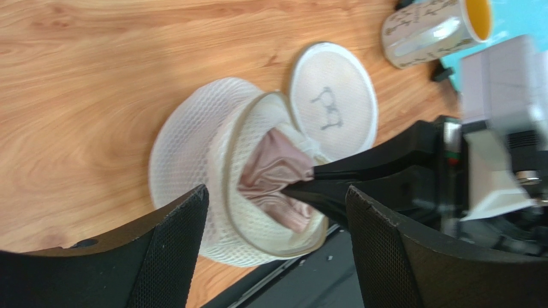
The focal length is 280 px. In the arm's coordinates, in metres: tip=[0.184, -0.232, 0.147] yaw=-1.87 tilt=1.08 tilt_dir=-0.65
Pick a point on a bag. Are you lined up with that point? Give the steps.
Bag: pixel (273, 167)
Going straight down, the gripper lands at: (237, 190)
Gap right in the picture ≈ 0.029 m
Gap up in the picture ≈ 0.016 m
Picture right, in the arm's axes = (cos(yaw), sin(yaw)) = (cos(-1.87), sin(-1.87)) = (-0.295, -0.956)
Picture up, in the arm's axes = (-sin(yaw), cos(yaw)) = (0.956, -0.295)
Move = gap right × picture right + gap up × picture up = 0.029 × (-0.295, -0.956) + 0.016 × (0.956, -0.295) = (0.007, -0.032) m
New position = tip + move = (0.184, -0.232) + (0.007, -0.032) = (0.191, -0.264) m
Distance to move = √(0.007² + (-0.032)²) = 0.033 m
Lined up (within 0.02 m)? 0.033 ≥ 0.02, so no
